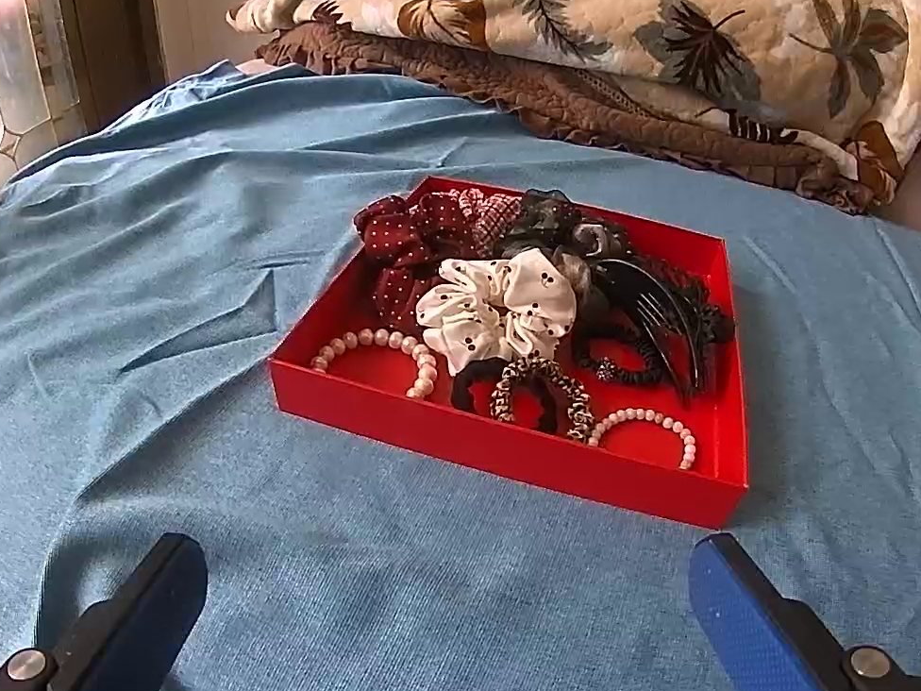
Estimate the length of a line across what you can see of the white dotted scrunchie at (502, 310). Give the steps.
Real span ≈ 8.9 cm
Edge pixels: (418, 322), (577, 298)
Span in the image = √((577 - 418)² + (322 - 298)²) = 161 px
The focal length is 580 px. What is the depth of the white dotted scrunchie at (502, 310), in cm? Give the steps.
Depth = focal length × real span / span in the image = 580 × 8.9 / 161 = 32.1 cm
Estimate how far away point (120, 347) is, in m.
0.33
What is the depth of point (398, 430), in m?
0.28
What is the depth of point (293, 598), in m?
0.22
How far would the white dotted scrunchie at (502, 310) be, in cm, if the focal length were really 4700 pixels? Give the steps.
Depth = focal length × real span / span in the image = 4700 × 8.9 / 161 = 259.8 cm
